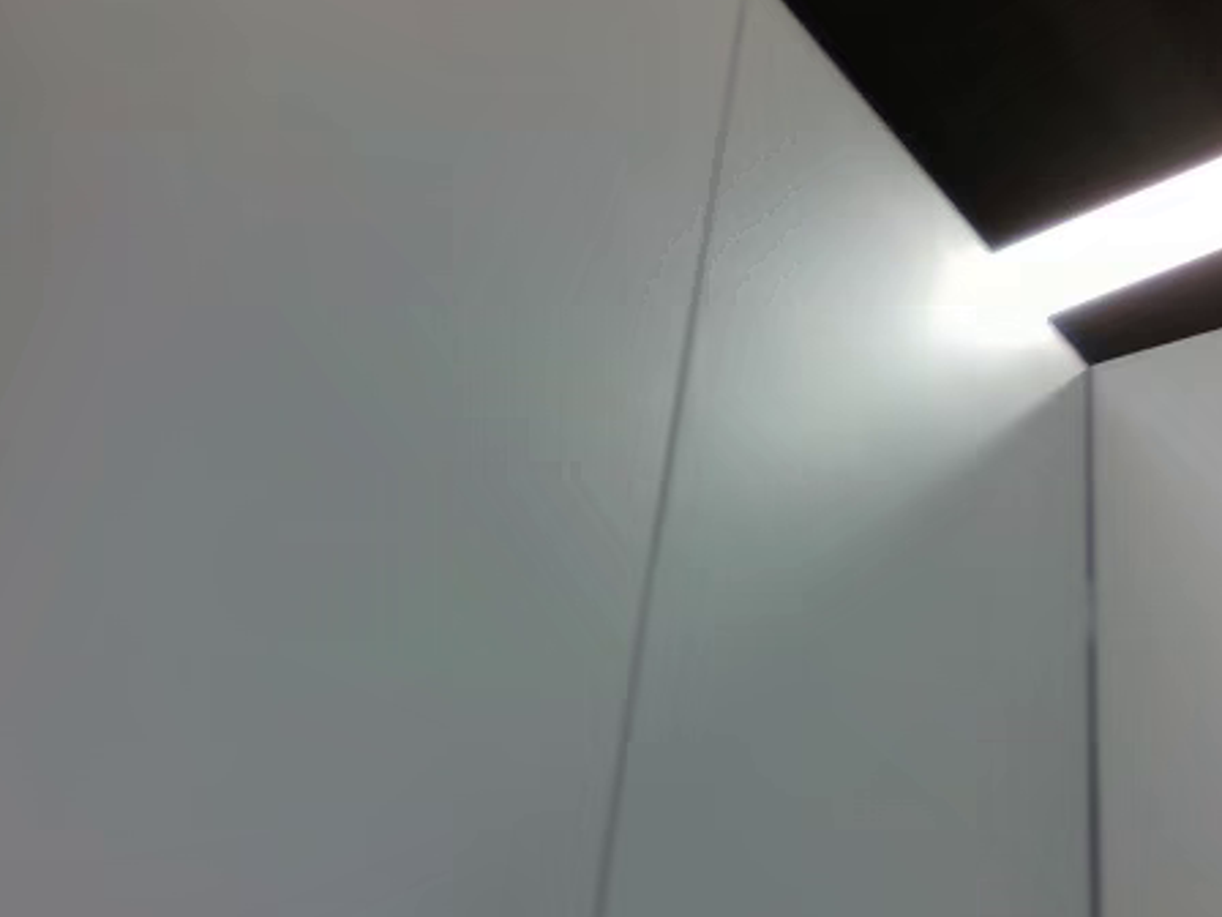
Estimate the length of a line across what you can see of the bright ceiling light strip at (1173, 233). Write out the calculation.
True size ≈ 15.8 cm
Endpoints: (1154, 187), (1185, 263)
Size in pixels = √((1185 - 1154)² + (263 - 187)²) = 82 px
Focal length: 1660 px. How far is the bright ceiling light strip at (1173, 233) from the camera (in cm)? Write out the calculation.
Depth = focal length · true size / size in pixels = 1660 · 15.8 / 82 = 319.9 cm
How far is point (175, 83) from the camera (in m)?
0.606
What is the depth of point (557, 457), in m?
0.715
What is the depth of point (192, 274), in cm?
58.8
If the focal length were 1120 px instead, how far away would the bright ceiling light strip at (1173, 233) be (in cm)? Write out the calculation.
Depth = focal length · true size / size in pixels = 1120 · 15.8 / 82 = 215.8 cm
